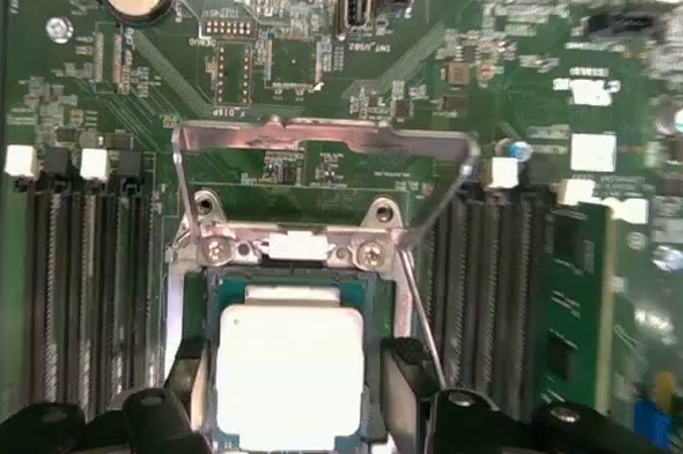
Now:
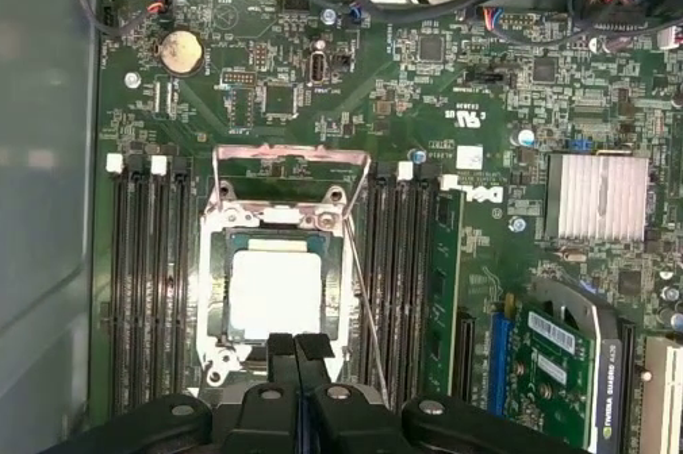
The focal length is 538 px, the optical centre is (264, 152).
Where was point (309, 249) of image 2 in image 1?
[342, 300]
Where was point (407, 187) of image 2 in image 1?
[505, 199]
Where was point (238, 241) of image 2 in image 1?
[229, 288]
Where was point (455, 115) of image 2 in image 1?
[569, 86]
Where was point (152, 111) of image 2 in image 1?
[90, 80]
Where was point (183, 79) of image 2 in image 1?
[140, 28]
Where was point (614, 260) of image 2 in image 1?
out of view
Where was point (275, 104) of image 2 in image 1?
[286, 69]
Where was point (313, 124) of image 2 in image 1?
[347, 101]
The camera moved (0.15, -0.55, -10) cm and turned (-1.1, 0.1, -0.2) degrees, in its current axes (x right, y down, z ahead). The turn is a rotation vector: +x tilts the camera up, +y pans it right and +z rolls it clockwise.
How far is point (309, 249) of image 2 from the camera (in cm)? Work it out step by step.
In image 1: (342, 300)
Lens distortion: small
Without the rotation = (342, 300) rotated by (1.1, -0.1, 0.2) degrees = (340, 289)
Parallax in y = 289 - 249 = 40 px
Pixels from centre = 289 - 152 = 137 px
Depth = (focal length × move down - pixels from centre × move ahead) / parallax = (538 × (-0.55) - 137 × (-10)) / 40 = (-295.9 - (-1370)) / 40 = 1074.1 / 40 = 26.9 cm
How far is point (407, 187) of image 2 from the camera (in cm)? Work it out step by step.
In image 1: (505, 199)
Lens distortion: small
Without the rotation = (505, 199) rotated by (1.1, -0.1, 0.2) degrees = (503, 189)
Parallax in x = 503 - 407 = 96 px
Pixels from centre = 503 - 264 = 239 px
Depth = (focal length × move right - pixels from centre × move ahead) / parallax = (538 × 0.15 - 239 × (-10)) / 96 = (80.7 - (-2390)) / 96 = 2470.7 / 96 = 25.7 cm
